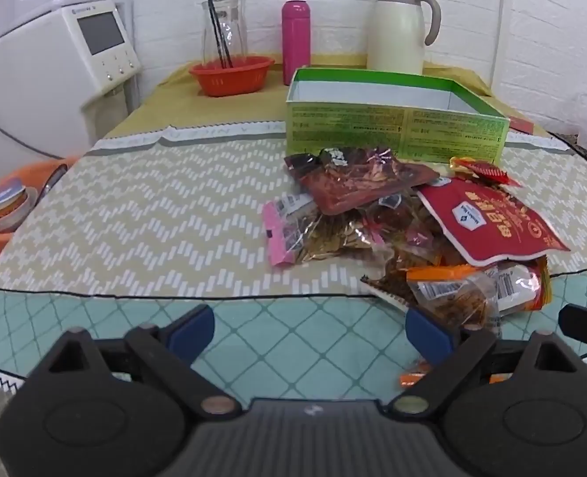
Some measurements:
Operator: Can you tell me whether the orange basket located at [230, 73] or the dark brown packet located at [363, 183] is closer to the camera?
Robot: The dark brown packet
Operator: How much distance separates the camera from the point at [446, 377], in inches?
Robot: 2.6 inches
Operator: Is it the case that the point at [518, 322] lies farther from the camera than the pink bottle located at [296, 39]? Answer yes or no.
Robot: No
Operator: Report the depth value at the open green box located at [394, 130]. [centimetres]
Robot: 35.0 centimetres
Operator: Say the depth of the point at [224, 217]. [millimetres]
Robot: 294 millimetres
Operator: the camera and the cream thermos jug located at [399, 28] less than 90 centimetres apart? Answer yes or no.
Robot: Yes
